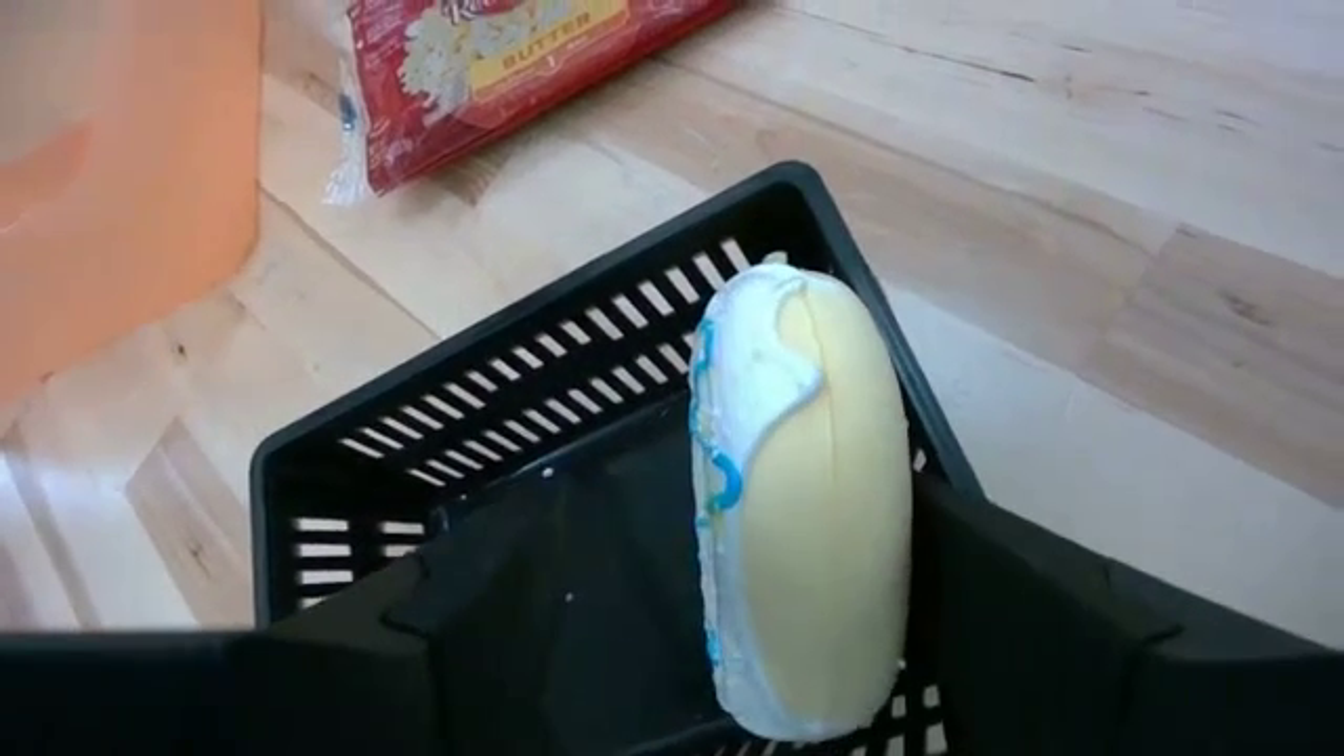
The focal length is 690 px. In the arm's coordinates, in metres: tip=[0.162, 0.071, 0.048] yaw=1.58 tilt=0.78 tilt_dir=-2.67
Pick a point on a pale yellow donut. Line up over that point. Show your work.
Pale yellow donut: at (799, 484)
Spot straight below the gripper: (741, 497)
Offset right in the picture ≈ 0.015 m
Offset up in the picture ≈ -0.002 m
Picture right, in the arm's axes = (cos(yaw), sin(yaw)) = (cos(1.58), sin(1.58)) = (-0.009, 1.000)
Picture up, in the arm's axes = (-sin(yaw), cos(yaw)) = (-1.000, -0.009)
Move = offset right × picture right + offset up × picture up = 0.015 × (-0.009, 1.000) + (-0.002) × (-1.000, -0.009) = (0.002, 0.015) m
Goal = tip + move = (0.162, 0.071) + (0.002, 0.015) = (0.164, 0.086) m
Distance to move = √(0.002² + 0.015²) = 0.015 m
Lined up before the move (within 0.02 m)? 0.015 < 0.02, so yes
